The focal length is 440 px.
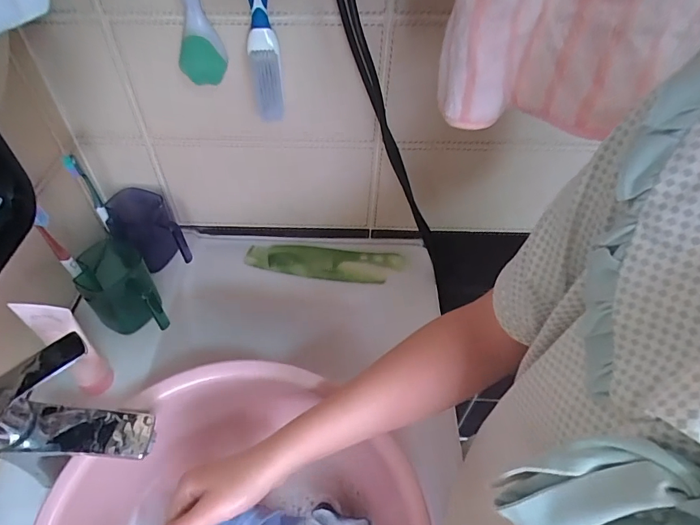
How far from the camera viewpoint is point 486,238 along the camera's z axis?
69.5 centimetres

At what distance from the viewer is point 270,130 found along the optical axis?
543 millimetres

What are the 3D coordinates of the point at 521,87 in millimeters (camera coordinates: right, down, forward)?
(119, -123, 314)

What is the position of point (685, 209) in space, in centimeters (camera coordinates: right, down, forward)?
(14.0, -2.2, 19.2)

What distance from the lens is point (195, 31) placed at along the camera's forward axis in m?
0.454

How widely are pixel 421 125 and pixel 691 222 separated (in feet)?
1.284

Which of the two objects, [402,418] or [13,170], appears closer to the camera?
[13,170]

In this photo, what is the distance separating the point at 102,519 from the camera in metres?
0.457

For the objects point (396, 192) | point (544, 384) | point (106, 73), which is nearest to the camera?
point (544, 384)

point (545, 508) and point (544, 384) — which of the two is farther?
point (544, 384)

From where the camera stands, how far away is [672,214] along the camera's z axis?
0.642 ft

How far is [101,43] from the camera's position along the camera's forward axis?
1.579 feet

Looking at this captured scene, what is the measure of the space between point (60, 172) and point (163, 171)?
126mm

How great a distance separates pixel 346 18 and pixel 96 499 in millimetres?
574

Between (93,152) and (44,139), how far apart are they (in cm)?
6.9

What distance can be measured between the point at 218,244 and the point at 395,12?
0.420 meters

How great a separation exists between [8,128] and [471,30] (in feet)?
1.670

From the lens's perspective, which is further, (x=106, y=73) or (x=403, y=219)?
(x=403, y=219)

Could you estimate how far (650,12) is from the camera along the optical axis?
0.849 feet

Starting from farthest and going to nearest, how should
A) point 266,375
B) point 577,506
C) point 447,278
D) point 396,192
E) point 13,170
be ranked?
point 447,278 → point 396,192 → point 266,375 → point 13,170 → point 577,506

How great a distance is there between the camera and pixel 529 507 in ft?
0.712

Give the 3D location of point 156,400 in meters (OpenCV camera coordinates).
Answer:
(-0.188, 0.135, 0.415)

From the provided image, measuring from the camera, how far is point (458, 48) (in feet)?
0.944
